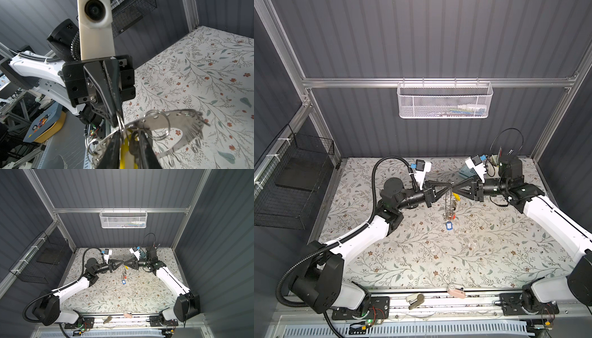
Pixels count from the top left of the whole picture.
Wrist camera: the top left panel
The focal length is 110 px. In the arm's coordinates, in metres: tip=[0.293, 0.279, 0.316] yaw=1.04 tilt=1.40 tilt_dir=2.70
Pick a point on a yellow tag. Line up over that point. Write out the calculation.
Yellow tag: at (124, 157)
Where the gripper would land: (128, 136)
Offset right in the image ≈ 0.002 m
Offset up in the image ≈ -0.016 m
Image right, in the arm's axes = (cos(yaw), sin(yaw)) = (cos(1.04), sin(1.04)) = (0.506, 0.862)
Image up, in the arm's axes = (-sin(yaw), cos(yaw)) = (-0.862, 0.506)
Move = offset right × image right + offset up × image up = 0.002 × (0.506, 0.862) + (-0.016) × (-0.862, 0.506) = (0.015, -0.006) m
Goal = tip + move = (0.293, 0.279) + (0.015, -0.006) = (0.308, 0.273) m
Distance to move = √(0.015² + (-0.006)²) = 0.016 m
Lined up before the move (within 0.02 m)? 0.016 < 0.02, so yes
